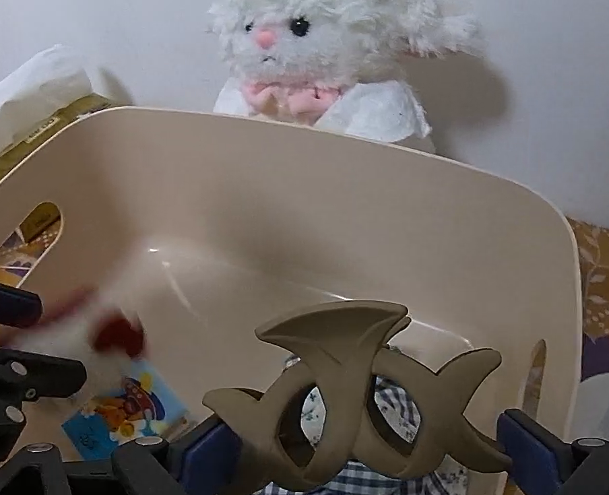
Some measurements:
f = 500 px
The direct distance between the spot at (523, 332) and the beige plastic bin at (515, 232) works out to 1.9 inches.
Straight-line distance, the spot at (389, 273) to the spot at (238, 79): 5.8 inches.
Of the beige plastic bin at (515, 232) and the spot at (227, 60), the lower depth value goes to the beige plastic bin at (515, 232).
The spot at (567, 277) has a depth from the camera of 7.2 inches.
